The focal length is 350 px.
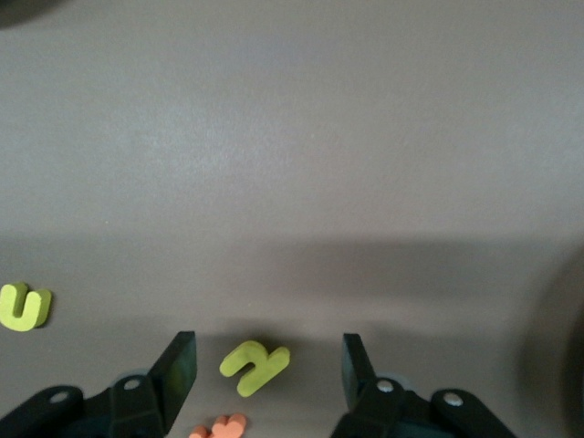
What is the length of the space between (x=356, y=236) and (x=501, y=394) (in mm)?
115

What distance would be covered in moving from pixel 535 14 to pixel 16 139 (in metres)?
0.284

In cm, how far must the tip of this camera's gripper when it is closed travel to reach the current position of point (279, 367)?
3.0

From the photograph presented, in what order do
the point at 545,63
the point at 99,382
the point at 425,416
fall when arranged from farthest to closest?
the point at 99,382 → the point at 545,63 → the point at 425,416

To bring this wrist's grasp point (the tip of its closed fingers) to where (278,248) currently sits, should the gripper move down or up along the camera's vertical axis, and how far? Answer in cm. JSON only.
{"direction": "up", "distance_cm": 4.5}

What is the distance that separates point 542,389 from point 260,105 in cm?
21.2

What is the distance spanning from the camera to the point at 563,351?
0.601ft

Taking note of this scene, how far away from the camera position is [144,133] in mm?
192

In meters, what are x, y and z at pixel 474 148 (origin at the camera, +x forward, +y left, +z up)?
(0.182, -0.093, 0.037)

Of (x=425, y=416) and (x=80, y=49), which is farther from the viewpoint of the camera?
(x=80, y=49)

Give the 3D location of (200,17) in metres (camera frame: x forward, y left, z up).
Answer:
(0.187, 0.050, 0.108)

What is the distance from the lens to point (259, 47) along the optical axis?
186mm

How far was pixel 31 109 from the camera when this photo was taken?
0.195m

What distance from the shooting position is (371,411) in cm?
9.8

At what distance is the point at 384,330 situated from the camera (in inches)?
7.49

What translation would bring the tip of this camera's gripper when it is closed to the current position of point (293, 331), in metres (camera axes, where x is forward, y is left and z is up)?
(0.029, -0.010, -0.001)

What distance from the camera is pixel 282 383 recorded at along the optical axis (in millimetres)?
195

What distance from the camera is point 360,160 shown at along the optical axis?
0.186 m

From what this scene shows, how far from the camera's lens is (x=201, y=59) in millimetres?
188

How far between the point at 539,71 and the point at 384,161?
3.55 inches

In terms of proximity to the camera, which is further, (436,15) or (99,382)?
(99,382)

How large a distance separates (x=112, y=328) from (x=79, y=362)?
29 millimetres

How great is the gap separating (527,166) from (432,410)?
140 millimetres

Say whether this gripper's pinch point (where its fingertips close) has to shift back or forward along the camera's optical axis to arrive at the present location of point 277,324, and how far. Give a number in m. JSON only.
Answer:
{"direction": "forward", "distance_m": 0.030}

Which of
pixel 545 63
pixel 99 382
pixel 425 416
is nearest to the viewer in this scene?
pixel 425 416

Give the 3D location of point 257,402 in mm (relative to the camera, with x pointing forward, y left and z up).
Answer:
(196, 20, -102)

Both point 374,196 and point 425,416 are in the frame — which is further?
point 374,196
